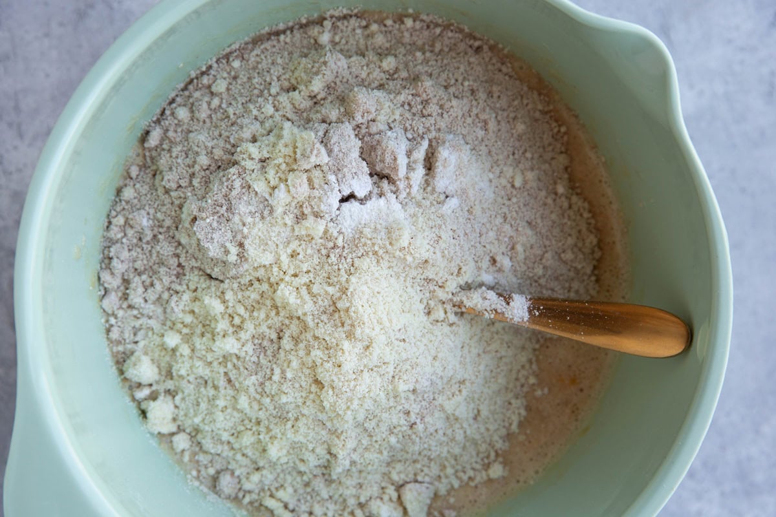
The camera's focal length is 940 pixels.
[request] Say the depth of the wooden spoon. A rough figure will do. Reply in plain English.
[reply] From the lens, the wooden spoon is about 34 cm away.
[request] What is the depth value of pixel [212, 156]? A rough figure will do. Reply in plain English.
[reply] The image puts pixel [212, 156] at a depth of 35 cm.
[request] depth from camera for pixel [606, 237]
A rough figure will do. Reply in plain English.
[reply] From where the picture was taken, pixel [606, 237] is about 38 cm away.
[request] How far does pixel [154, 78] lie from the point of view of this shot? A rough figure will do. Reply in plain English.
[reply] Pixel [154, 78] appears at a camera distance of 35 cm.
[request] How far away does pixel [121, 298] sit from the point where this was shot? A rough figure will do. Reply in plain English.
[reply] From where the picture was taken, pixel [121, 298] is about 36 cm away.
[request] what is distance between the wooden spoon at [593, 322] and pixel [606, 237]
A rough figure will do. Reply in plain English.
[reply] A straight line from the wooden spoon at [593, 322] to pixel [606, 237] would be 6 cm long.
